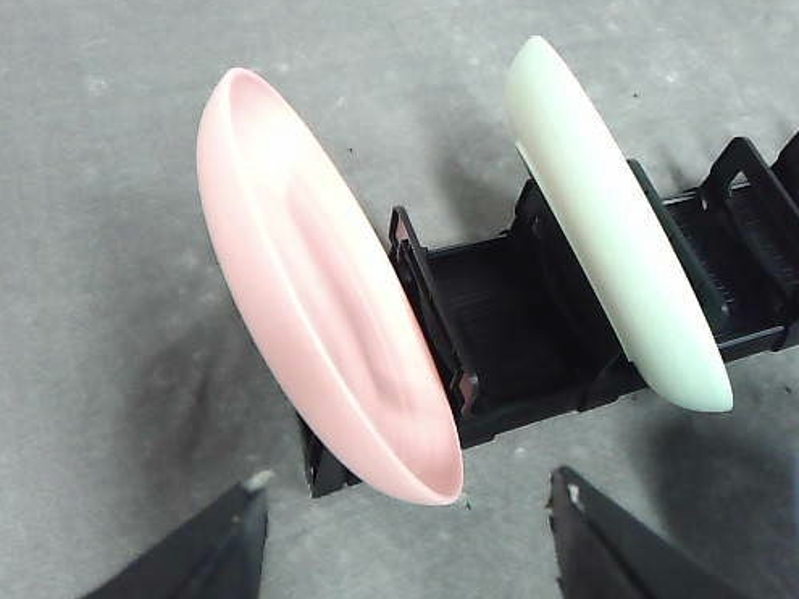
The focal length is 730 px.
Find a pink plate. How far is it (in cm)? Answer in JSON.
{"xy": [328, 293], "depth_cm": 36.8}
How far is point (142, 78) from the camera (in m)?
0.48
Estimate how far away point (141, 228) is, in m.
0.43
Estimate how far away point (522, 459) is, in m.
0.40
